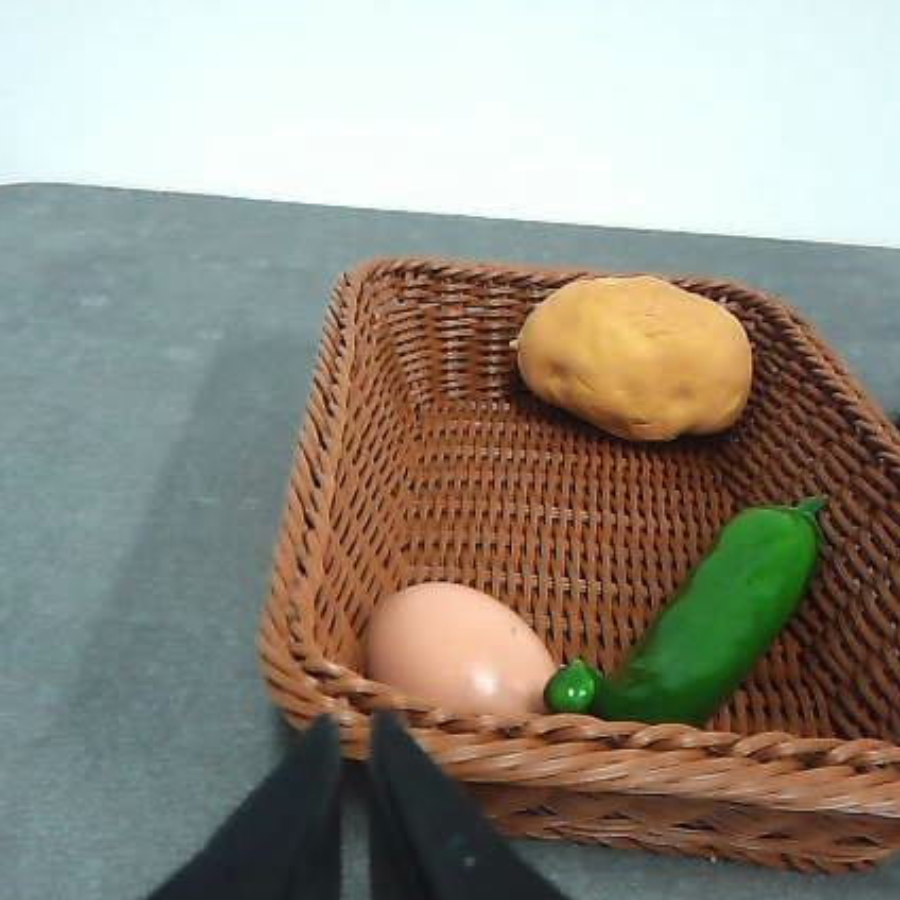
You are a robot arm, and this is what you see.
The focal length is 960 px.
A grasp on the orange-yellow potato-like fruit requires a jaw opening of about six centimetres.
Of the egg and the wicker basket, the one in front from the camera's view is the egg.
The estimated distance from the egg near [461, 652] to the orange-yellow potato-like fruit near [635, 353] is eighteen centimetres.
Taking its longest dimension, the orange-yellow potato-like fruit measures about nine centimetres.
In this image, the depth of the green pepper is roughly twenty-seven centimetres.
The camera's distance to the orange-yellow potato-like fruit comes out to thirty-seven centimetres.
